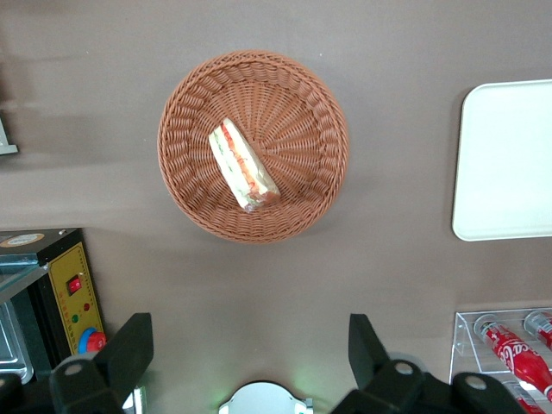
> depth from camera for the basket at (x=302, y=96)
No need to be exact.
52 cm.
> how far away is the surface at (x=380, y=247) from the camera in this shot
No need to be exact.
61 cm.
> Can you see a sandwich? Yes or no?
Yes.
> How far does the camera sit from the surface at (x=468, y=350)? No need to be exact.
66 cm.
